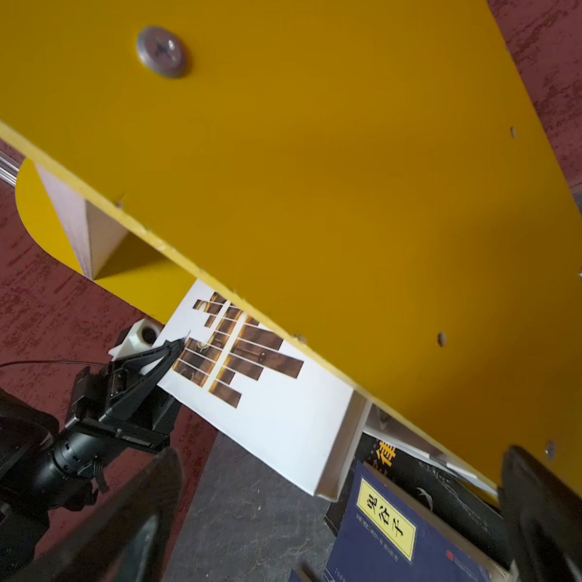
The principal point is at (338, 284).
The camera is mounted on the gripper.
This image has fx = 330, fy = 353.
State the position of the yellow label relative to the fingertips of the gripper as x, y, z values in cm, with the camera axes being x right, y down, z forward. (5.1, 18.7, 26.4)
